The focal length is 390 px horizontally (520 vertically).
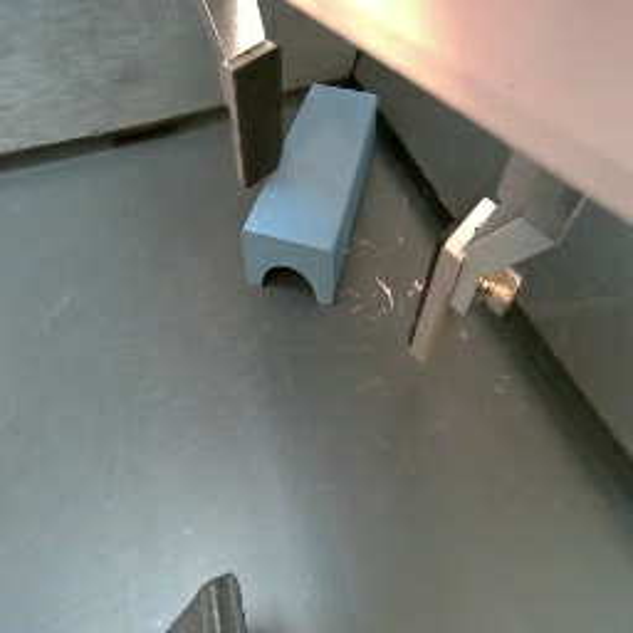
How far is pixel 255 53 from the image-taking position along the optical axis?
5.55 inches

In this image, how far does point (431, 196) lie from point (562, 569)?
0.425 feet

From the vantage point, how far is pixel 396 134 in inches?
8.36

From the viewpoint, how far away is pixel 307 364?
0.491ft

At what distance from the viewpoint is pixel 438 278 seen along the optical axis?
0.354 ft

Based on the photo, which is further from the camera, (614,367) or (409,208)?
(409,208)

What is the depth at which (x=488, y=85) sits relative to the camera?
2.62 inches

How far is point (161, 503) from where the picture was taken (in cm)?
12.3

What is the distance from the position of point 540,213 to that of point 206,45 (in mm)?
208

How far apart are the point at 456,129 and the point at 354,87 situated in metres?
0.088

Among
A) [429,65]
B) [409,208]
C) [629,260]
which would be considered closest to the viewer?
[429,65]

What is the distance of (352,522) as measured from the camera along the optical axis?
120mm

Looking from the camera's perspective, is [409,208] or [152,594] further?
[409,208]

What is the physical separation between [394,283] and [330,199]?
4.0 centimetres

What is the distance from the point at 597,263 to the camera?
135 millimetres

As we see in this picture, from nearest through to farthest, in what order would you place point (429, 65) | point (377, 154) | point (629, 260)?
1. point (429, 65)
2. point (629, 260)
3. point (377, 154)

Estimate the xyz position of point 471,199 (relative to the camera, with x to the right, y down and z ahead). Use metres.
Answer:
(0.073, -0.040, 0.173)

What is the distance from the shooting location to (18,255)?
18.1 cm

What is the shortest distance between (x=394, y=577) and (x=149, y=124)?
0.216 m

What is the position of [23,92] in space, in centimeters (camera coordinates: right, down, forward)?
(-15.5, -9.2, 20.8)

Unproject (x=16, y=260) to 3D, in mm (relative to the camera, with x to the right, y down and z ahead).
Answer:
(-137, -20, 179)

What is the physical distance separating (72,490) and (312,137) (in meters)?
0.148
